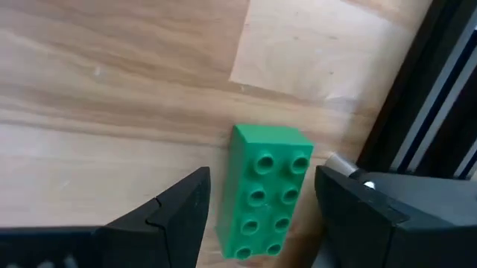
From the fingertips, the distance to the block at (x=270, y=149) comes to 1.6 centimeters.
